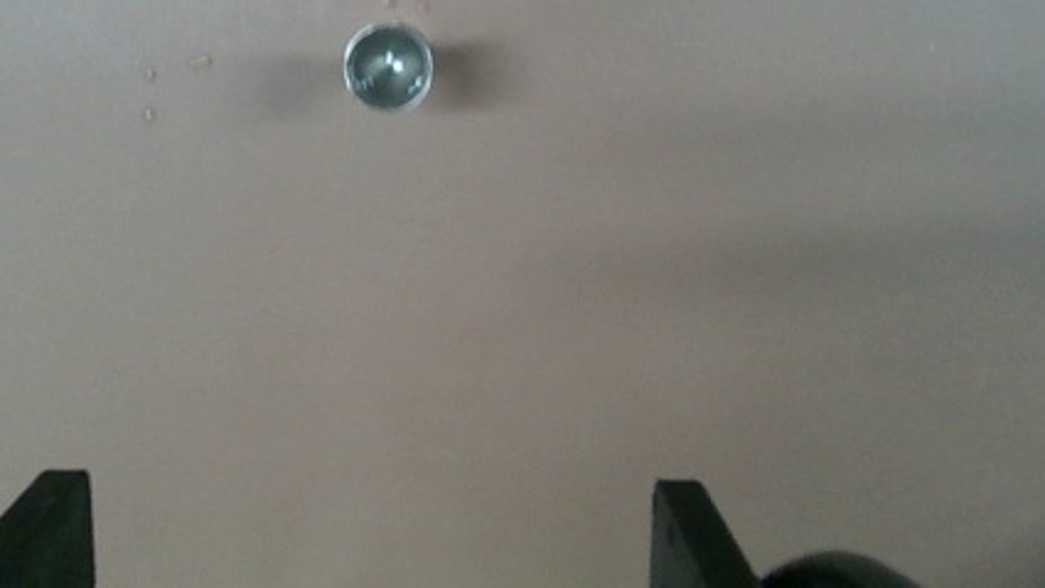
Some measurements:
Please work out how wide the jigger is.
5 cm
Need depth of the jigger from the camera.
53 cm
